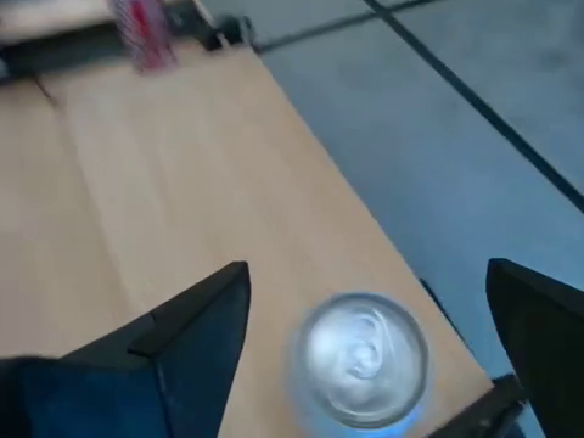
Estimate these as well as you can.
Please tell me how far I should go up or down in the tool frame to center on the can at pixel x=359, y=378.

5.4 cm down

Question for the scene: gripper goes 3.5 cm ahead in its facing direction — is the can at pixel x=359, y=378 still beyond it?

no

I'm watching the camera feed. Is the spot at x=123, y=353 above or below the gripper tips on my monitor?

below

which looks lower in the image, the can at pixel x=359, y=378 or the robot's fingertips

the can at pixel x=359, y=378

